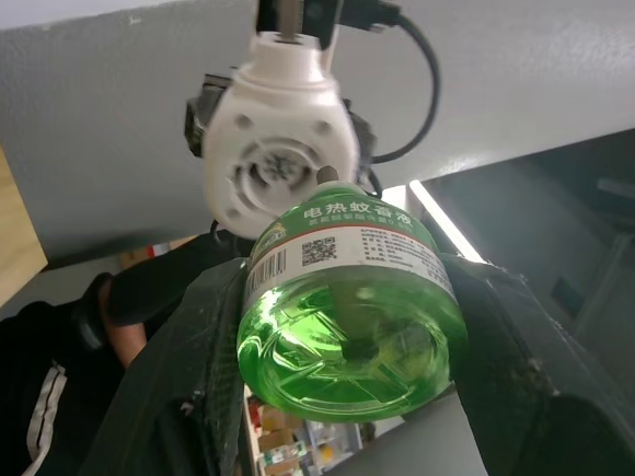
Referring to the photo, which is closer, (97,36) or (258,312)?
(258,312)

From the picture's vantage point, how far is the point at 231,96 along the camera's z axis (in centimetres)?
13.8

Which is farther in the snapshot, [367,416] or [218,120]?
[218,120]

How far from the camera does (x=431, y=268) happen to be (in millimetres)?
74

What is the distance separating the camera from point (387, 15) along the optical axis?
189 millimetres

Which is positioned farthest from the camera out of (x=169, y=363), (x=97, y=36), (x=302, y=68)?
(x=97, y=36)

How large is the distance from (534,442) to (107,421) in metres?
0.060

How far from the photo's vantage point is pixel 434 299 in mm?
70

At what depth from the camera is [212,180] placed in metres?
0.146

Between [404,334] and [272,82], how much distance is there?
0.095 m

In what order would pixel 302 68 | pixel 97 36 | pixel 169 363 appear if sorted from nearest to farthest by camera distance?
pixel 169 363 → pixel 302 68 → pixel 97 36

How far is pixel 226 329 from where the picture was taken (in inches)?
2.73

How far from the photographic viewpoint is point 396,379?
0.081 m

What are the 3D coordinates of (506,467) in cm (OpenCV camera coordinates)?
(3.0, 3.6, 6.8)

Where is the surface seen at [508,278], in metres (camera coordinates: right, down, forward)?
(0.034, 0.007, 0.077)

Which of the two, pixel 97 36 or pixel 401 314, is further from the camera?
pixel 97 36

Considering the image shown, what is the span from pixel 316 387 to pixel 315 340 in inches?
0.54

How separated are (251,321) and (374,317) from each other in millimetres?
20

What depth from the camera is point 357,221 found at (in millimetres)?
76

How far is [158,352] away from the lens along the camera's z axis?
6.6cm

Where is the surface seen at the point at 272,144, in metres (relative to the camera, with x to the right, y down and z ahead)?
(-0.015, -0.030, 0.141)
